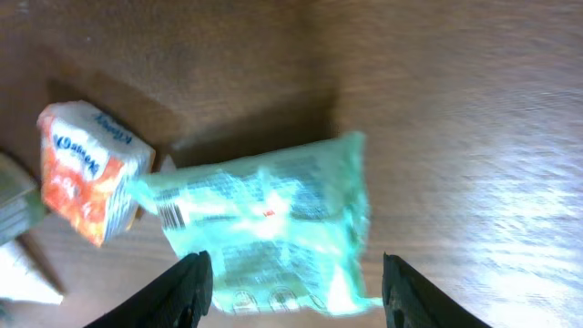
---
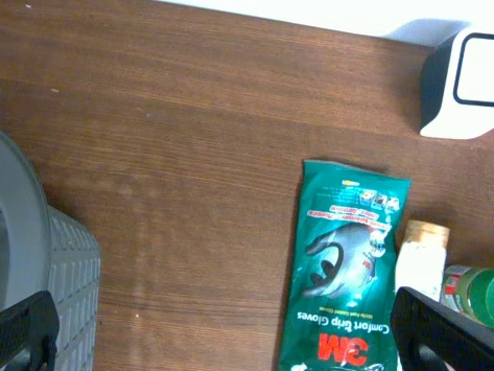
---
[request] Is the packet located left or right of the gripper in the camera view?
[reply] Right.
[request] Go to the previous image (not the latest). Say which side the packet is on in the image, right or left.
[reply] Left.
